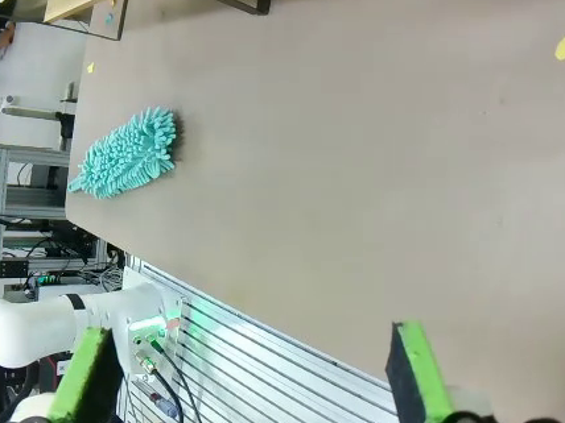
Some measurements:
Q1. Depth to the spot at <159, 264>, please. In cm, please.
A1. That's 74.8 cm.

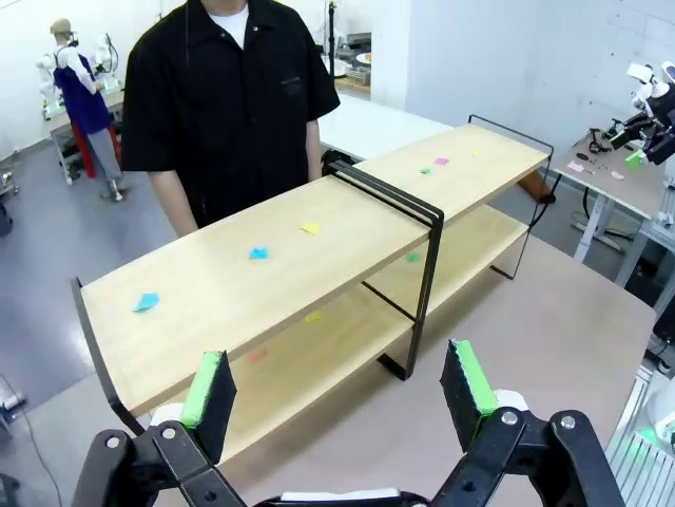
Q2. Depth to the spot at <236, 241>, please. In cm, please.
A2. That's 44.5 cm.

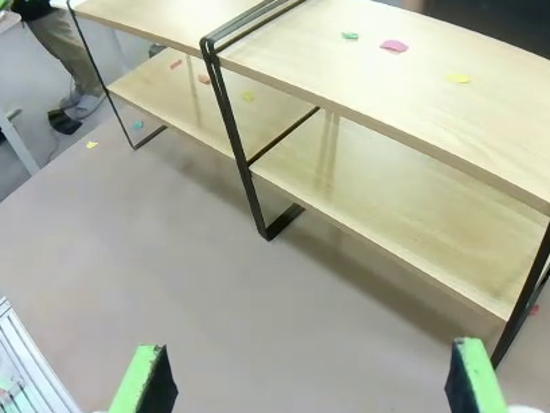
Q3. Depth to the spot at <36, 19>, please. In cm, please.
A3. That's 209.8 cm.

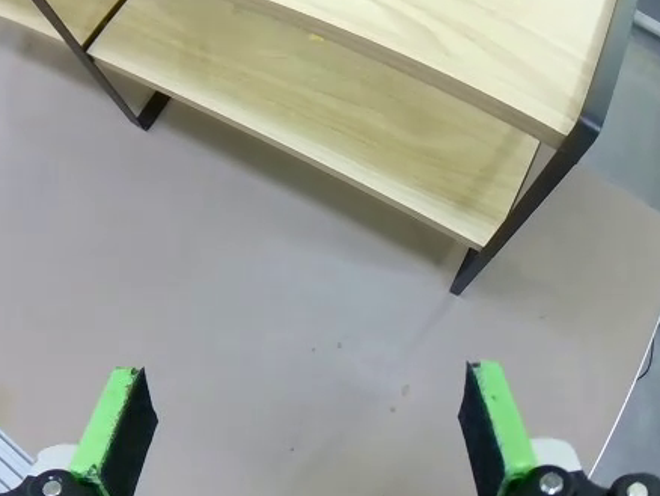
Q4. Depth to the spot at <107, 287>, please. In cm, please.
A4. That's 56.0 cm.

